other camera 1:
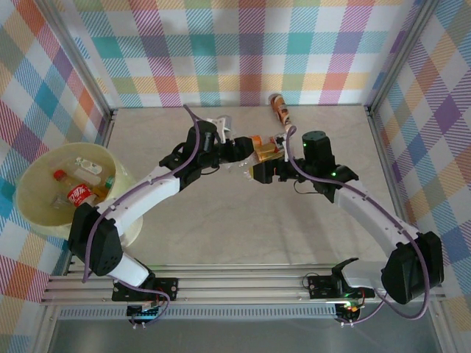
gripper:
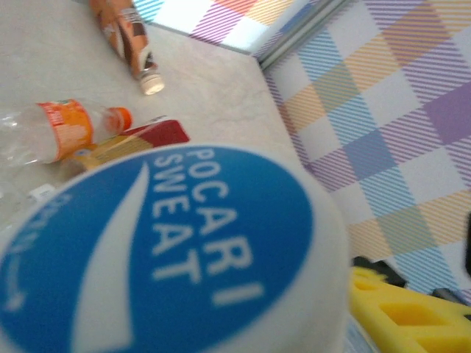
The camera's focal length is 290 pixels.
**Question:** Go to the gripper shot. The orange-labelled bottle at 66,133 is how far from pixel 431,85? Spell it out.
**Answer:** Sixty-two centimetres.

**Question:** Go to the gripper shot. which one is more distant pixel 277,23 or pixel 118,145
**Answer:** Pixel 277,23.

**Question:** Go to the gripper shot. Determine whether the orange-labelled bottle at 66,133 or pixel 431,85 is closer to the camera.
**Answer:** The orange-labelled bottle at 66,133.

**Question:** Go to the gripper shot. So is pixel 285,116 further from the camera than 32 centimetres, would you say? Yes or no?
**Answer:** Yes.

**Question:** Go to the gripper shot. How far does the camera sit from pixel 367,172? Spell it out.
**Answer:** Sixty-four centimetres.

